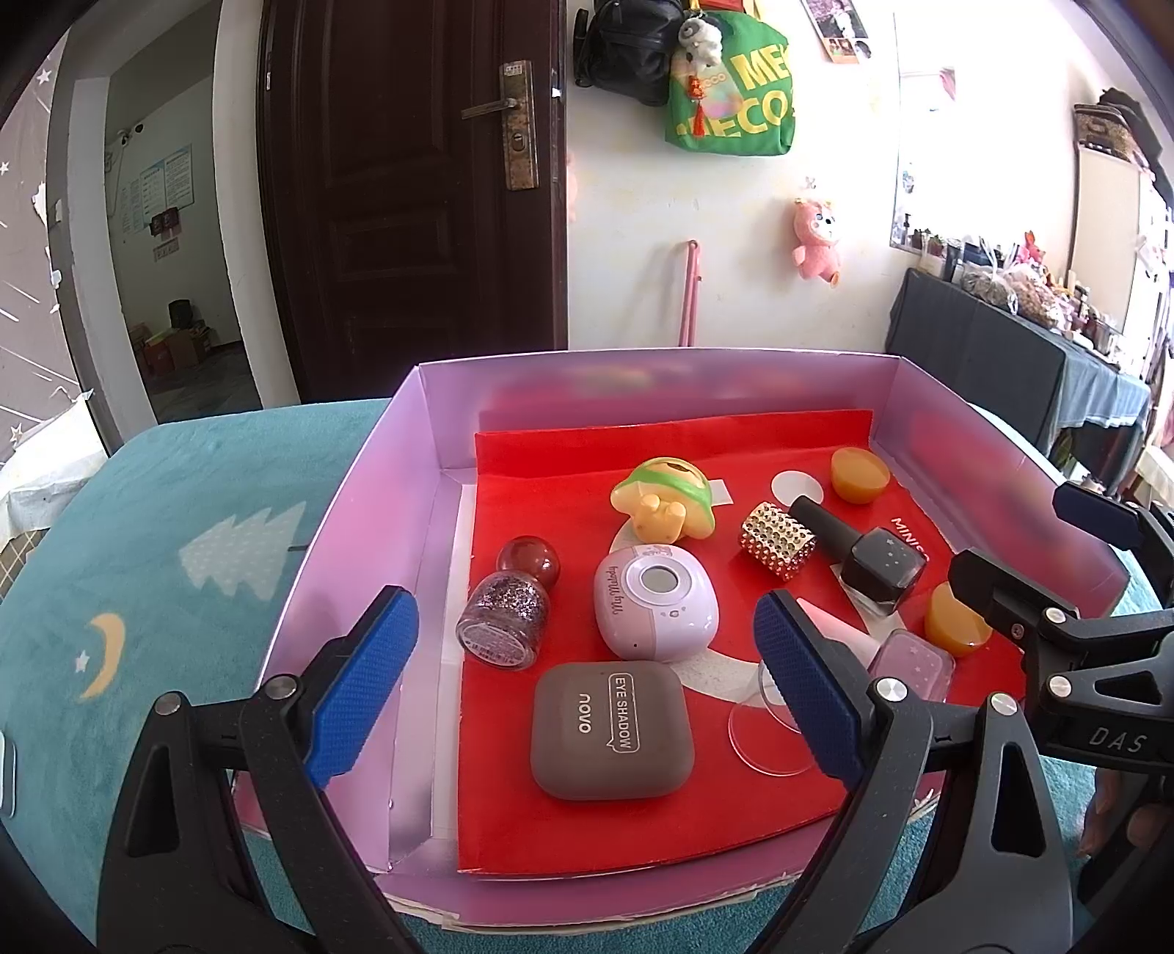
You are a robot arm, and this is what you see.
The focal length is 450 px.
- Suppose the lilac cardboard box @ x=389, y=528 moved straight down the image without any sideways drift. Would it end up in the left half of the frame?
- Yes.
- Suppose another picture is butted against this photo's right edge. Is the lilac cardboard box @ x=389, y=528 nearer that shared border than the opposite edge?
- No.
